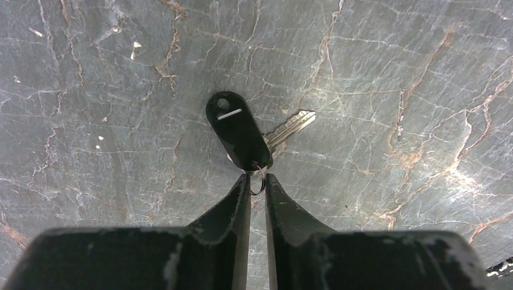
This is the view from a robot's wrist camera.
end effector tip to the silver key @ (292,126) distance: 36 millimetres
